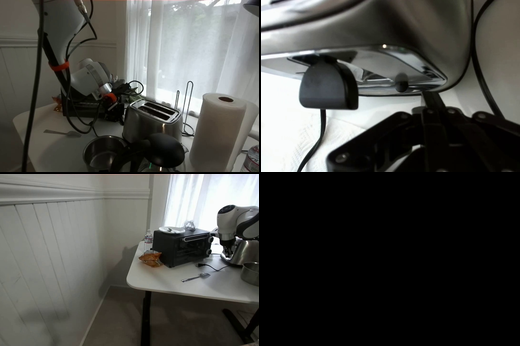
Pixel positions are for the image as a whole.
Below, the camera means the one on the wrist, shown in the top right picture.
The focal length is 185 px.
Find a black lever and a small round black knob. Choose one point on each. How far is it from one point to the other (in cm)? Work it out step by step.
Black lever: at (327, 87), depth ≈ 10.7 cm
Small round black knob: at (401, 85), depth ≈ 17.9 cm
Difference across the image ≈ 4.5 cm
Depth difference = 17.9 − 10.7 = 7.2 cm
Distance = √(difference across the image² + depth difference²) = √(4.5² + 7.2²) = 8.5 cm
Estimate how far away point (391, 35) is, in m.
0.07
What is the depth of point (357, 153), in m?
0.09
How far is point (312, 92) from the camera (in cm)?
11.0
